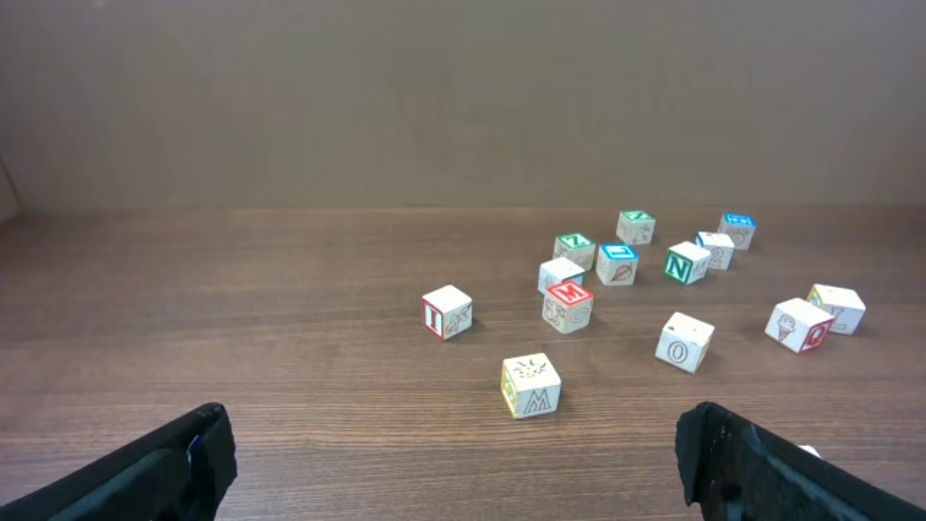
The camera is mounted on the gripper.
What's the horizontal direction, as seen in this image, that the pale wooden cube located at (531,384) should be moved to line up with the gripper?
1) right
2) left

2) left

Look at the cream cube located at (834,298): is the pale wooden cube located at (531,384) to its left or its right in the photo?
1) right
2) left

2) left

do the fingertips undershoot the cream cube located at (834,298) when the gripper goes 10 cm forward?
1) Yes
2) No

1) Yes

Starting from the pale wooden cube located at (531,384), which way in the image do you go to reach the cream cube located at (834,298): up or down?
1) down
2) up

2) up

